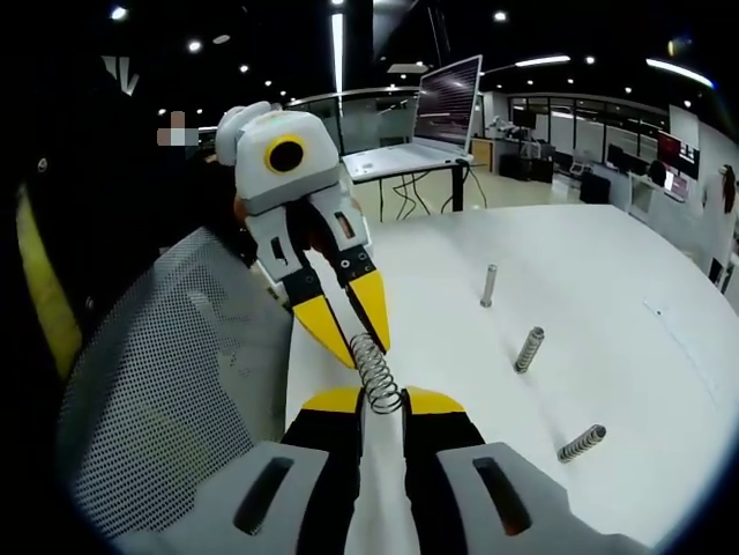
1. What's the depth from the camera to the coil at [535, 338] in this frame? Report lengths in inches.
~7.3 in
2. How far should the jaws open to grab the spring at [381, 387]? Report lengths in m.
~0.016 m
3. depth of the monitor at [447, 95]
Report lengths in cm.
~45.1 cm
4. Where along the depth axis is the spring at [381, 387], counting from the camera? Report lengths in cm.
~11.8 cm
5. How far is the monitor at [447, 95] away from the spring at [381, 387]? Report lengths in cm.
~63.2 cm
